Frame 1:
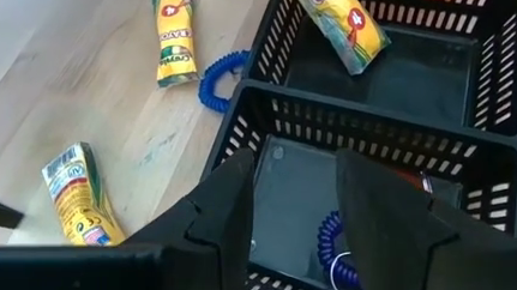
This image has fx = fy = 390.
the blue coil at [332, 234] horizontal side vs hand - right
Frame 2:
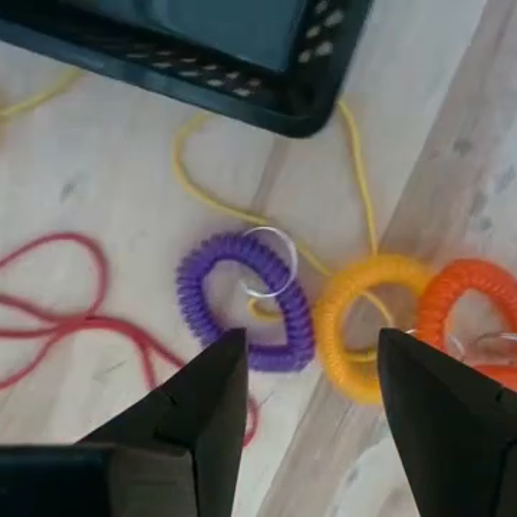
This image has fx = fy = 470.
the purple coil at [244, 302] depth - 175 mm
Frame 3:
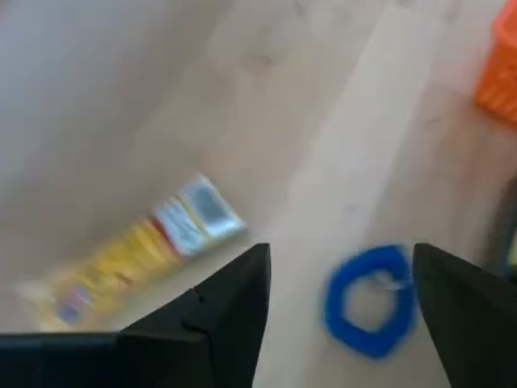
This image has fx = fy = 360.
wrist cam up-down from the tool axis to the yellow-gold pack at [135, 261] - 36 mm down
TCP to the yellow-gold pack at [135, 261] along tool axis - 56 mm
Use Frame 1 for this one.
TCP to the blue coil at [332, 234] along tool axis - 90 mm
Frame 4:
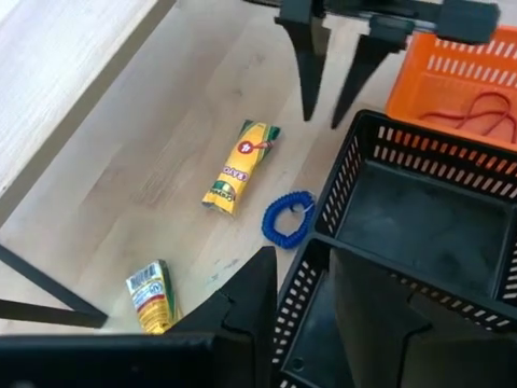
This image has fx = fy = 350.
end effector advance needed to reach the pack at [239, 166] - 200 mm
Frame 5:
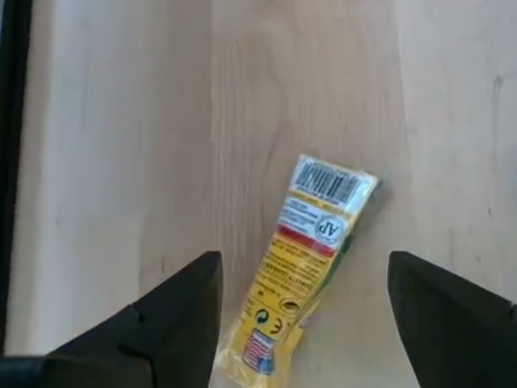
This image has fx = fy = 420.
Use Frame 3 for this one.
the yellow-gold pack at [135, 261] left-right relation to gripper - left
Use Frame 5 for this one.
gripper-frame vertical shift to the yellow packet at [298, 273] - 25 mm down
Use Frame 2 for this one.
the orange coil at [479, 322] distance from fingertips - 84 mm
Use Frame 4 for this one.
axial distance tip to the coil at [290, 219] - 185 mm
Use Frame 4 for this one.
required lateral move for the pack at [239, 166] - left
